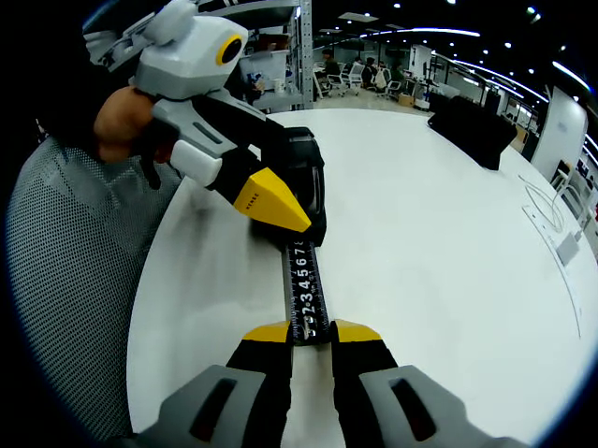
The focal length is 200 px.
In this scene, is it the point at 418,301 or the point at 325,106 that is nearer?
the point at 418,301

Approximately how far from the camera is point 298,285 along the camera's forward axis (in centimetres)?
13.0

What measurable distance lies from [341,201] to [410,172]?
12.8cm

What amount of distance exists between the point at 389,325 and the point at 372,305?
0.065ft

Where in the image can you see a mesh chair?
[65,280]

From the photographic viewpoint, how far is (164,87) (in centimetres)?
8.9

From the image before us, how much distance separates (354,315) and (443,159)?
32.5 cm

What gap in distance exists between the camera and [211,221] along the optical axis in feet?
0.660

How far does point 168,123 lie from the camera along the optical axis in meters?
0.094

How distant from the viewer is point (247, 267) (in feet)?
0.523

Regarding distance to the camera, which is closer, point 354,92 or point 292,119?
point 292,119

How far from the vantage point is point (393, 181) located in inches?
8.99

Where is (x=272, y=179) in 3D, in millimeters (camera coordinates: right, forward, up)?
(-17, 122, 28)

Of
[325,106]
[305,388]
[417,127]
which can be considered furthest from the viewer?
[325,106]

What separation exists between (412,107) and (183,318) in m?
5.077

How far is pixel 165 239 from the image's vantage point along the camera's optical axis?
0.614 feet

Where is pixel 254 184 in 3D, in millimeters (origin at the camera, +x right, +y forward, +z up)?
(-27, 114, 23)

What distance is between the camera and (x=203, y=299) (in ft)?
0.456
